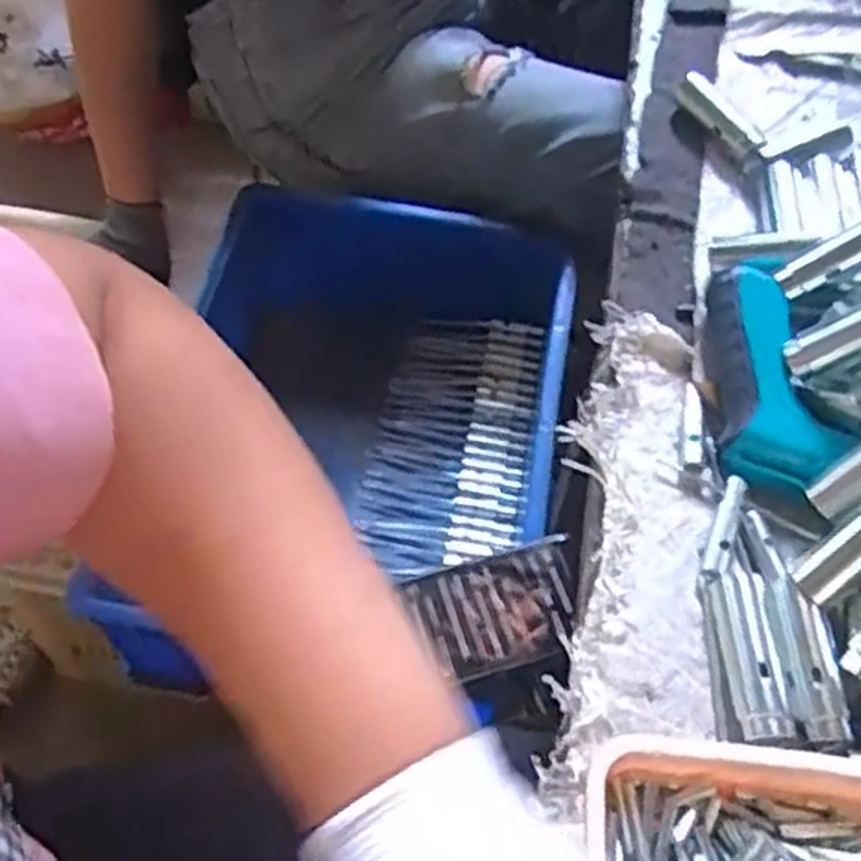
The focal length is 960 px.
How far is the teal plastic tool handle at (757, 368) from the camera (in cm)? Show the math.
Opposite edges: (711, 276), (813, 484)
Actual span ≈ 11.7 cm
Apparent span = √((813 - 711)² + (484 - 276)²) = 232 px
Depth = focal length × actual span / apparent span = 960 × 11.7 / 232 = 48.4 cm
